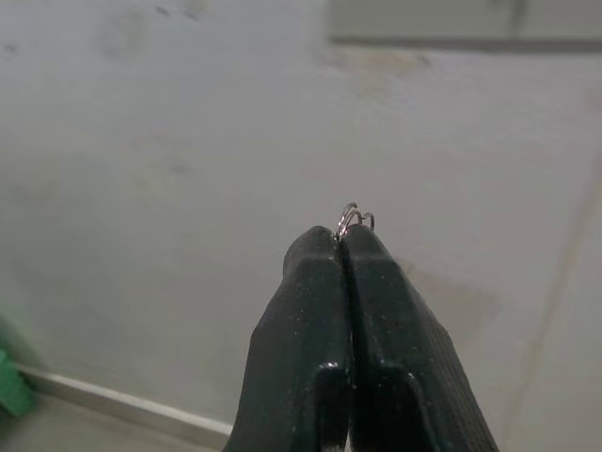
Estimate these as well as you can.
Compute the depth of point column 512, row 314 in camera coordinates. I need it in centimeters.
Somewhere near 46 cm.
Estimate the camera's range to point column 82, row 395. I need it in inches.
The depth is 36 in.
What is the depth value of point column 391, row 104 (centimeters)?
Roughly 40 cm.
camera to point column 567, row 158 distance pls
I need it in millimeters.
Roughly 367 mm from the viewpoint.
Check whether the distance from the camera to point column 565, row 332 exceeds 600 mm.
no
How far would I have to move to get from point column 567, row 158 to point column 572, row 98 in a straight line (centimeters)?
Around 6 cm, point to point.
